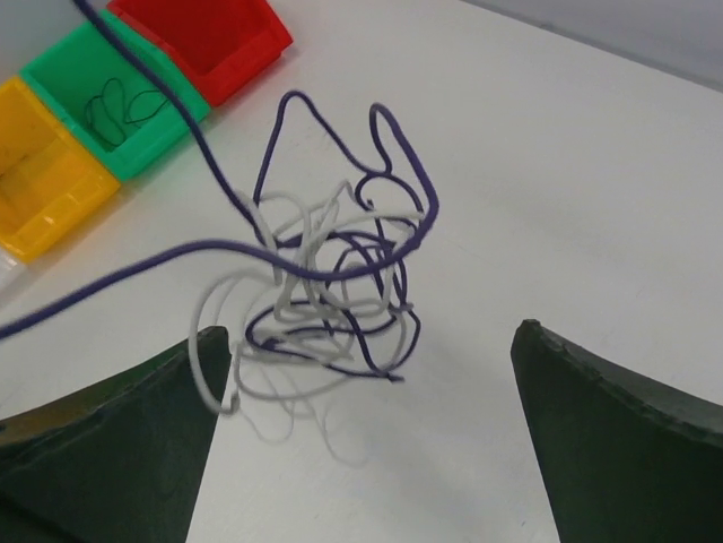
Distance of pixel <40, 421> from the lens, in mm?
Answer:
Close to 80 mm.
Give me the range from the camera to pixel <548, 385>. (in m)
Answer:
The depth is 0.12 m.
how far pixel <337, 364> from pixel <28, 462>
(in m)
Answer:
Just about 0.33 m.
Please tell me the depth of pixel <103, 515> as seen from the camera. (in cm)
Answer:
Estimated at 8 cm.
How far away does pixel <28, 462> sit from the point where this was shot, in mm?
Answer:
About 65 mm.
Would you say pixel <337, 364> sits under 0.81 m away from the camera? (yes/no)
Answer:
yes
